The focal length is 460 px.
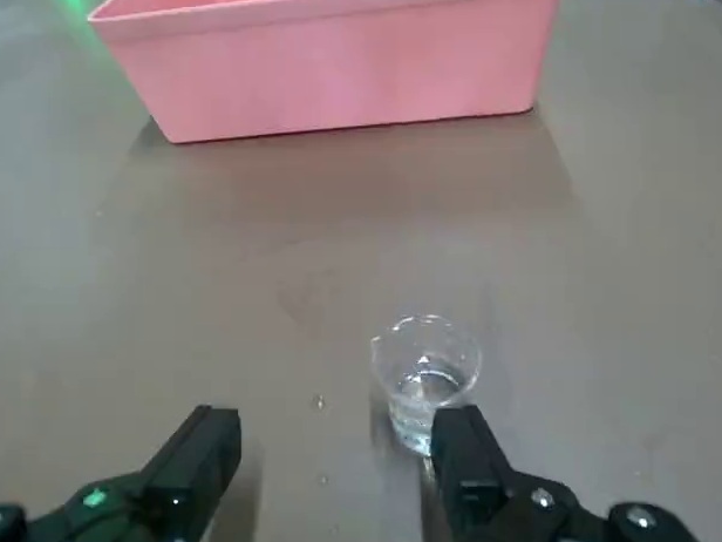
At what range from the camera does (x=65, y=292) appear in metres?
0.280

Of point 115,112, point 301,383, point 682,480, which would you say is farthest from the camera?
point 115,112

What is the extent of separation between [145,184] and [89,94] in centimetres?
21.4

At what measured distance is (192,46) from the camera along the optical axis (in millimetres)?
313

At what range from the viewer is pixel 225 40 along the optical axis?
1.012 feet

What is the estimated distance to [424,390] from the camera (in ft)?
0.672

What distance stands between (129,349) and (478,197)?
22.3cm

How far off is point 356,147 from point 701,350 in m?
0.250

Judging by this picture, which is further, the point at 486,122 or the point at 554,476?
the point at 486,122

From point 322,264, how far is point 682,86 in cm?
31.3

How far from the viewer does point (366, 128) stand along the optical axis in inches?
14.23

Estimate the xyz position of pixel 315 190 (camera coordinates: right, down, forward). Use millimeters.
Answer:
(-31, -56, 315)

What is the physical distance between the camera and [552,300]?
0.228 metres

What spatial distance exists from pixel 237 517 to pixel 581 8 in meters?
0.545

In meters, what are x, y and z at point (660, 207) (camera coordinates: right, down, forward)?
(0.176, -0.038, 0.262)

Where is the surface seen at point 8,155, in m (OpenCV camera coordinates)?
(-0.317, -0.104, 0.411)

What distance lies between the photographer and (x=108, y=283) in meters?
0.281

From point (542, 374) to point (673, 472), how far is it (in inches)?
2.30

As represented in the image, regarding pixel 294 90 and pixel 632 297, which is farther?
pixel 294 90

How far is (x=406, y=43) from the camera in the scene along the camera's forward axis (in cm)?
30.5

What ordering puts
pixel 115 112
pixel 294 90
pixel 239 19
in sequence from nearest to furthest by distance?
1. pixel 239 19
2. pixel 294 90
3. pixel 115 112

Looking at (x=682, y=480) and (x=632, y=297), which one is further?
(x=632, y=297)

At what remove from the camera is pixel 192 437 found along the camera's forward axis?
120mm
